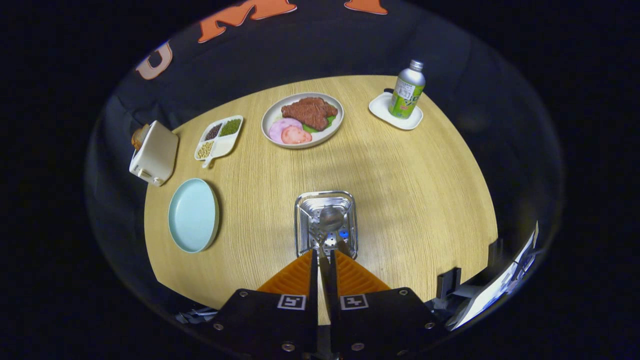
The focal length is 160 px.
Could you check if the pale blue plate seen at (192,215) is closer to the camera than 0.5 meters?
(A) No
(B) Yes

B

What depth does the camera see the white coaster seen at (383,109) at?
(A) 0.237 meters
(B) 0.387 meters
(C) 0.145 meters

B

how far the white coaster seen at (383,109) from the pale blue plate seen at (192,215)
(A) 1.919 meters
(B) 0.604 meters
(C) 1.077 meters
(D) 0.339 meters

B

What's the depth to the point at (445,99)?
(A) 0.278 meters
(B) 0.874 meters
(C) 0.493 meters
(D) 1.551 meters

C

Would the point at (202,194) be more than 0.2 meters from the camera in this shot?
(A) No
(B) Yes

B

